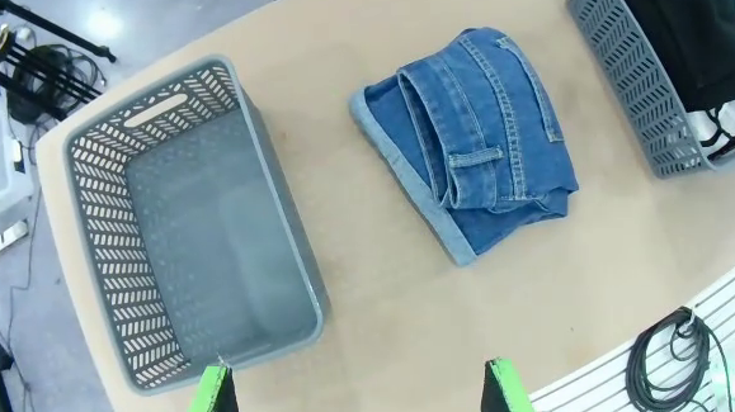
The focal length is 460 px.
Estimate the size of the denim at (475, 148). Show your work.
True span ≈ 21.1 cm
Opposite edges: (424, 58), (519, 226)
Span in the image = √((519 − 424)² + (226 − 58)²) = 193 px
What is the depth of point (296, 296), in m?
0.532
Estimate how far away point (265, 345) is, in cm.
50.5
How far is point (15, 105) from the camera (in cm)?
153.9
